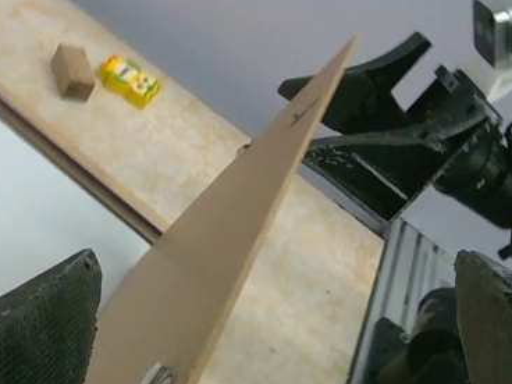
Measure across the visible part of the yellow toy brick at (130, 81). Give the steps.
True size ≈ 7.1 cm
Edges: (101, 64), (154, 95)
Size in the image = √((154 − 101)² + (95 − 64)²) = 61 px
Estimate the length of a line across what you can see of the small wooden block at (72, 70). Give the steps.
True size ≈ 6.8 cm
Edges: (65, 45), (81, 101)
Size in the image = √((81 − 65)² + (101 − 45)²) = 58 px
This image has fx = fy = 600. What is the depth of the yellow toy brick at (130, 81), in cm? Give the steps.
Distance from the camera = focal length × true size ÷ size in the image = 600 × 7.1 ÷ 61 = 69.8 cm
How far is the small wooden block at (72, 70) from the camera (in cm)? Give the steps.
Distance from the camera = focal length × true size ÷ size in the image = 600 × 6.8 ÷ 58 = 70.3 cm
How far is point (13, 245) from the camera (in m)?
0.509
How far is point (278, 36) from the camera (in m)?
0.807
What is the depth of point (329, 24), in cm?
78.0
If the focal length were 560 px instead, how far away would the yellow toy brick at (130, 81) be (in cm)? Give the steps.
Distance from the camera = focal length × true size ÷ size in the image = 560 × 7.1 ÷ 61 = 65.2 cm
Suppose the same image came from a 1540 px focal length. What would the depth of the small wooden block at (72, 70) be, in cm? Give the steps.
Distance from the camera = focal length × true size ÷ size in the image = 1540 × 6.8 ÷ 58 = 180.6 cm
